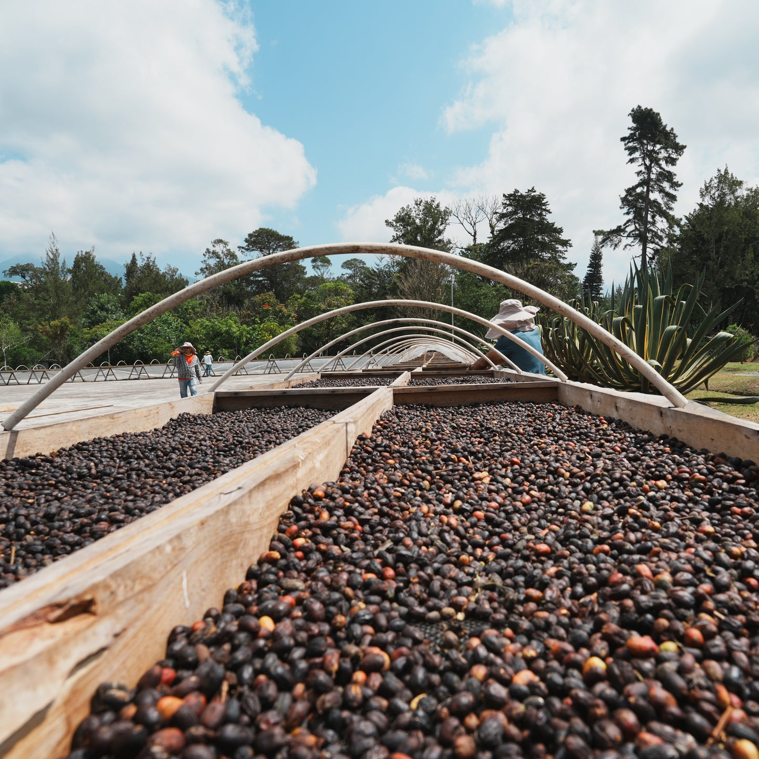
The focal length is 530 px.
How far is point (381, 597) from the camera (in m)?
1.05
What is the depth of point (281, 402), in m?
2.46
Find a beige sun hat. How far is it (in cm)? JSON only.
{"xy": [513, 318], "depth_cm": 328.0}
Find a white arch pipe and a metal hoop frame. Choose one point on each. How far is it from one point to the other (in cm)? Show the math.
White arch pipe: at (376, 305), depth ~ 295.1 cm
Metal hoop frame: at (375, 334), depth ~ 390.6 cm
Offset across the image ~ 8.6 cm
Depth offset = 390.6 - 295.1 = 95.5 cm
Total distance = sqrt(offset across the image**2 + depth offset**2) = sqrt(8.6**2 + 95.5**2) = 95.9 cm
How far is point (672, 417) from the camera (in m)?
1.55
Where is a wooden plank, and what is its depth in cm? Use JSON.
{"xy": [475, 394], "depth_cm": 232.9}
